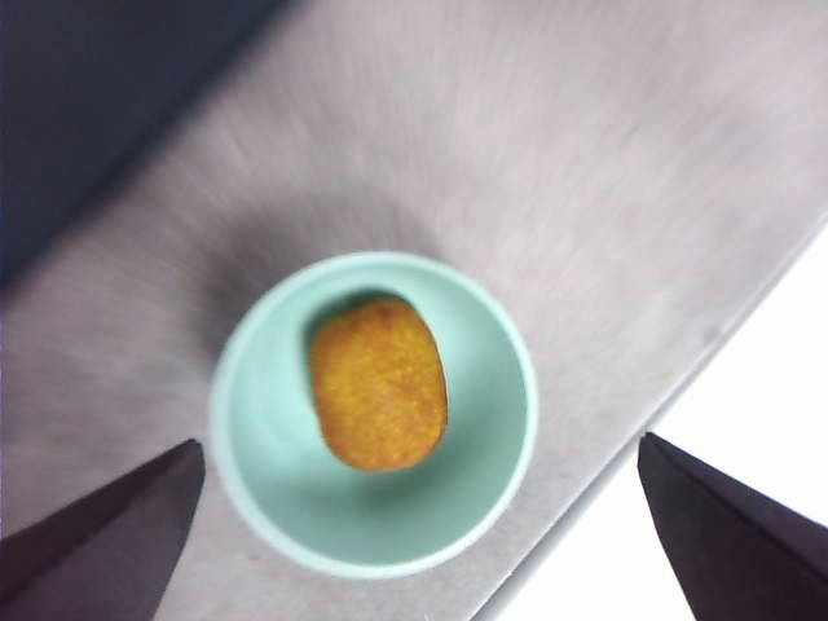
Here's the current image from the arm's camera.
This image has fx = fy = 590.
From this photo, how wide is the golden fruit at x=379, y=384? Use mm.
Probably around 55 mm.
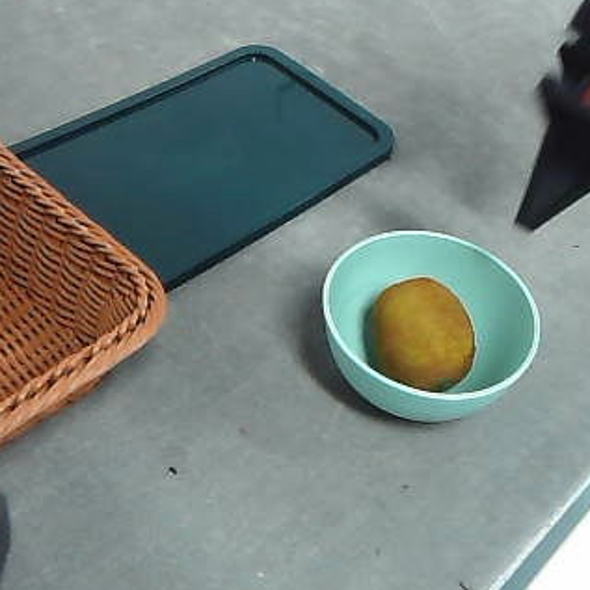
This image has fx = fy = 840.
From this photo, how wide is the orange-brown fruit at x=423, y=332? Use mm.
Probably around 56 mm.
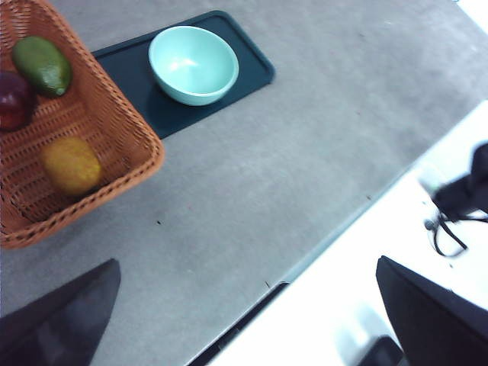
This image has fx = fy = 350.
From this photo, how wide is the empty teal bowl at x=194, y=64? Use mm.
Probably around 122 mm.
